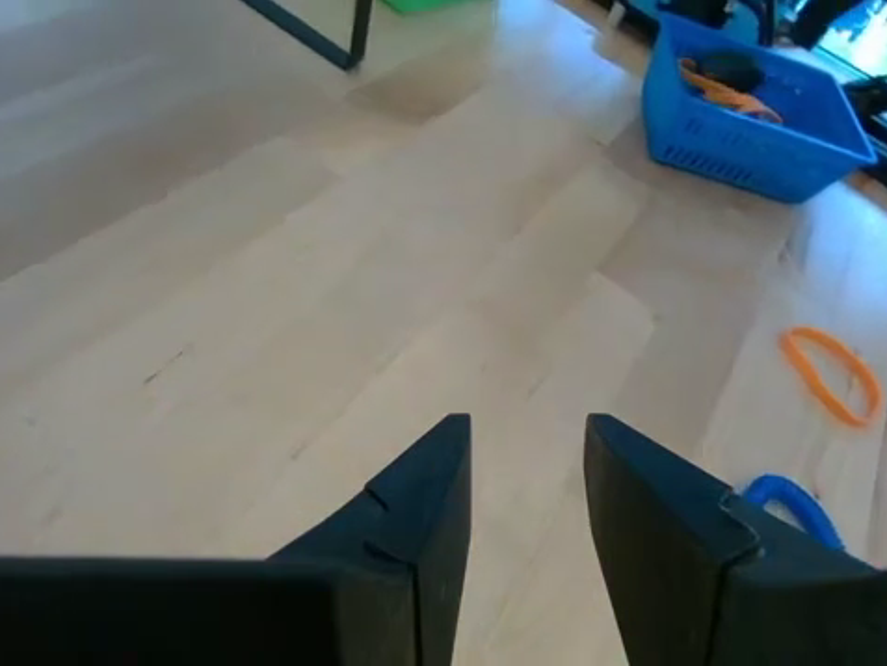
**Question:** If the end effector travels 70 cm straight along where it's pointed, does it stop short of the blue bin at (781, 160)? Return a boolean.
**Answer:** false

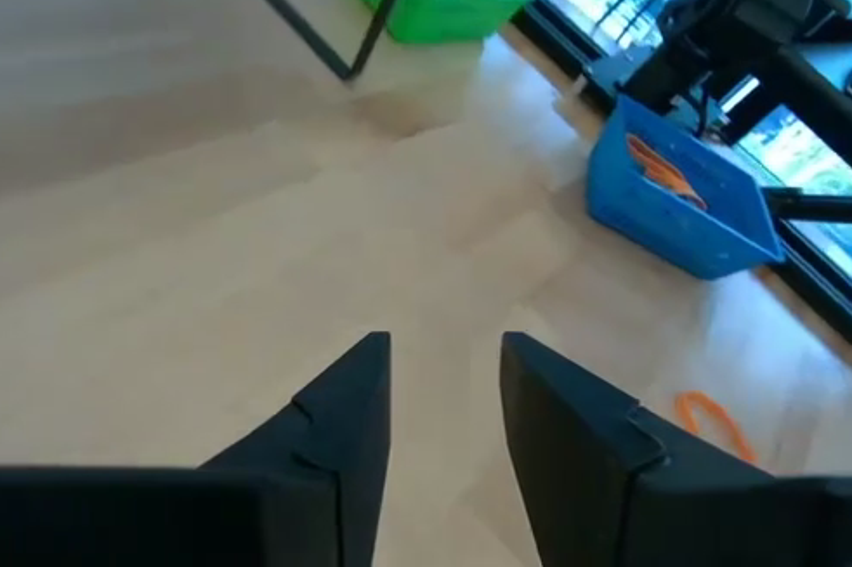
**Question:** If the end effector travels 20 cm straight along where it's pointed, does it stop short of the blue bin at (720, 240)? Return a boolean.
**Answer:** true

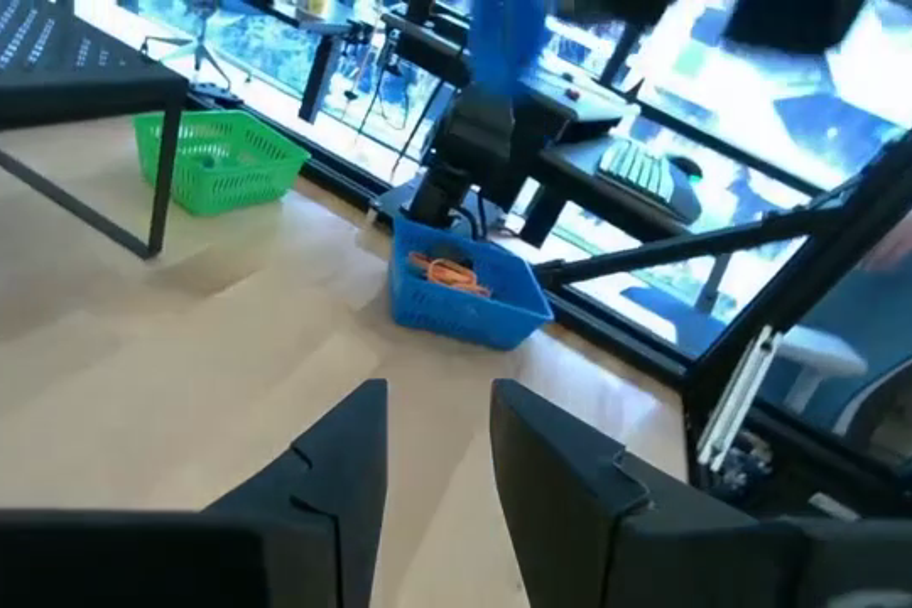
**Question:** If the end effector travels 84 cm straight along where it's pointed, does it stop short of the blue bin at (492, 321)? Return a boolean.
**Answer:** false

